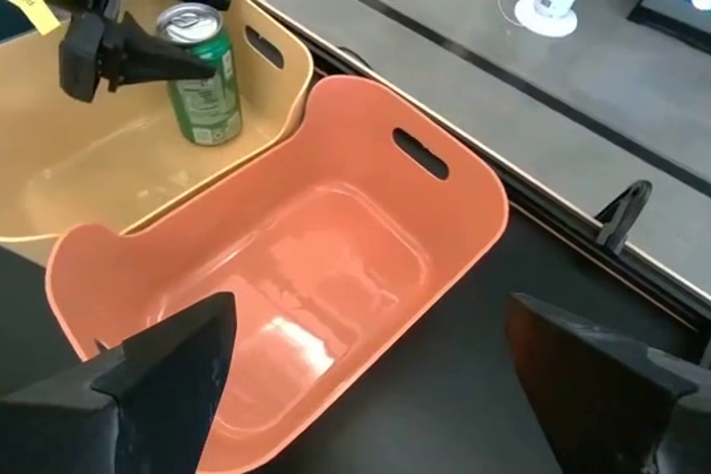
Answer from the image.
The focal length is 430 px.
To grasp the green can at column 211, row 108, the jaws have to slide left.
In the gripper's forward direction, the gap from the tips to the green can at column 211, row 108 measures 12.3 inches.
In the wrist camera image, pointing straight at the green can at column 211, row 108 requires the gripper to move up.
